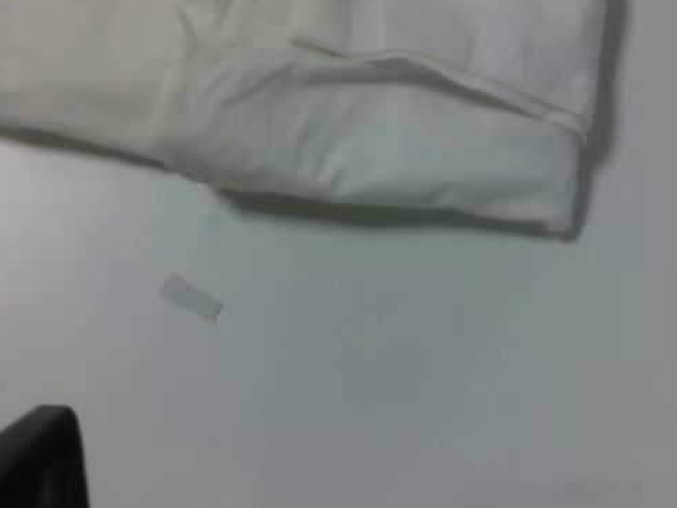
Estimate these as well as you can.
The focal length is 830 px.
In this photo, does the spot at pixel (524, 485) lie less than 220 millimeters from the point the shot was taken from? Answer in JSON. Answer: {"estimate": false}
Check: the spot at pixel (428, 212) nearer than 240 millimeters to camera? Answer in JSON. Answer: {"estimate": false}
Let me know the depth of the spot at pixel (138, 189). (Unit: millimeters) Roughly is fine. Answer in JSON. Answer: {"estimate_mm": 409}
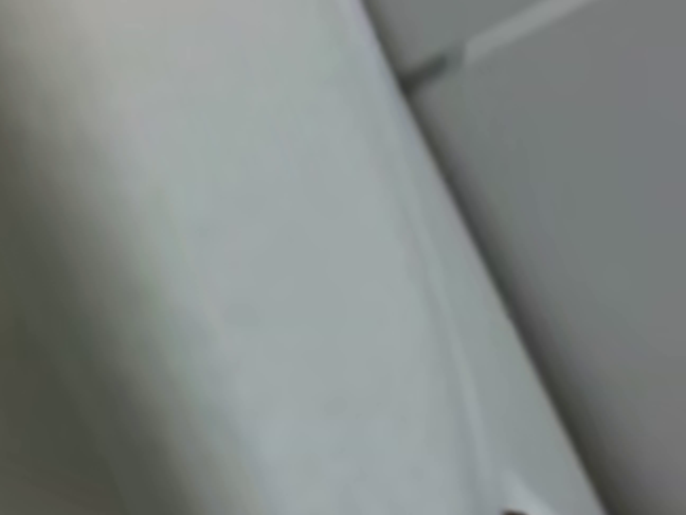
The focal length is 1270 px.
In this photo, does the spot at pixel (560, 412) lie less than 1500 millimeters from the point the shot was taken from? Answer in JSON. Answer: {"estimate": true}
Check: the spot at pixel (606, 117) nearer than 320 millimeters to camera? Answer in JSON. Answer: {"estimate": false}
Let me know the depth of the spot at pixel (547, 28). (Unit: millimeters) Roughly is fine. Answer in JSON. Answer: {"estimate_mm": 697}
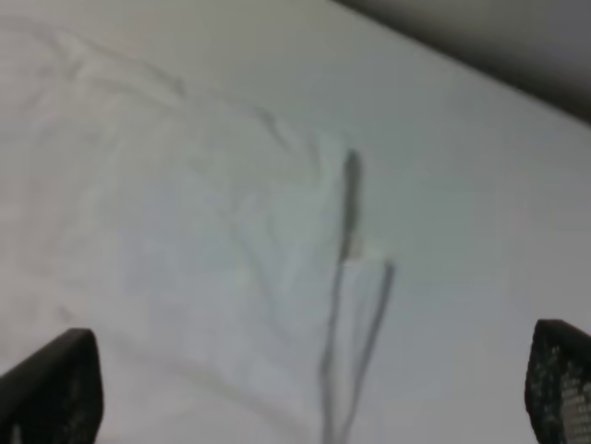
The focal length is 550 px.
In this photo, does the spot at pixel (415, 78) lie less than 1000 millimeters from the point the shot was taken from? Answer in JSON. Answer: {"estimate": true}
Check: the spot at pixel (487, 400) nearer than 170 millimeters to camera? Answer in JSON. Answer: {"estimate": false}
Let me know the depth of the spot at pixel (564, 169). (Unit: millimeters) Roughly is fine. Answer in JSON. Answer: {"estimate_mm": 487}
